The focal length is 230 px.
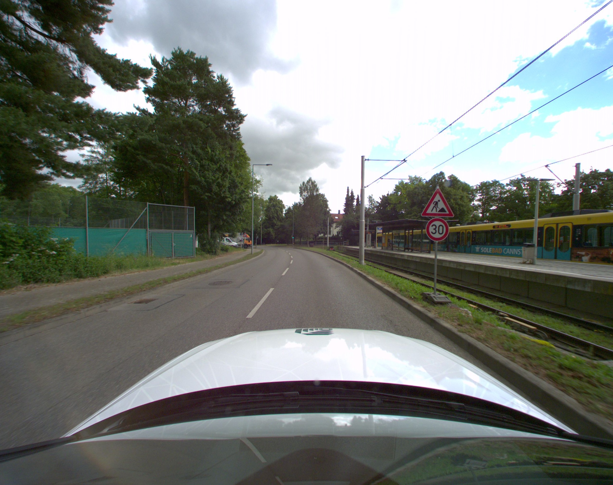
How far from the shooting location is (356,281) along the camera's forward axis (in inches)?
343

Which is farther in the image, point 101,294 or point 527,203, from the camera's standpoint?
point 527,203

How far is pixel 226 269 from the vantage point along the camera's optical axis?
13.0m

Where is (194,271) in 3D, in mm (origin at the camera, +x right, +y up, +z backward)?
(-5564, -1457, -10984)

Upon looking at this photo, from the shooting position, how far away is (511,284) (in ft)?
30.5

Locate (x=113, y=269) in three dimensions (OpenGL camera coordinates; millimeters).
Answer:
(-8248, -1179, -9574)

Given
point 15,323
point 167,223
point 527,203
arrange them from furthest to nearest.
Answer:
point 527,203, point 167,223, point 15,323

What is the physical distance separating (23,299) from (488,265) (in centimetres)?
1496

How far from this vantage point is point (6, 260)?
7.16 metres

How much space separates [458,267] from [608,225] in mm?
9034

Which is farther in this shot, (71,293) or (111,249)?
(111,249)

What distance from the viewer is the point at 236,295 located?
6776 mm

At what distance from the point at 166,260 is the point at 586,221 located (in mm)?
24410

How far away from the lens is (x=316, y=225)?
49.9m

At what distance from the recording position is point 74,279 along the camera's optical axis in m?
7.98

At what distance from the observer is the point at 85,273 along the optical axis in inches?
332

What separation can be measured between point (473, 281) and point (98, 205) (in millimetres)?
56942

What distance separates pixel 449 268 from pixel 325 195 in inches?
1973

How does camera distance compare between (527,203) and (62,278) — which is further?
(527,203)

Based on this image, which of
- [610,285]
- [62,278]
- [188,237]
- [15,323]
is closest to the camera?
[15,323]

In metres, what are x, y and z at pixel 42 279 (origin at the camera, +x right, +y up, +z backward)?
(-8.65, -1.22, -7.40)

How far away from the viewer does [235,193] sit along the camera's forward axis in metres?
19.9

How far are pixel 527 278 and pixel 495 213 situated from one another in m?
61.4
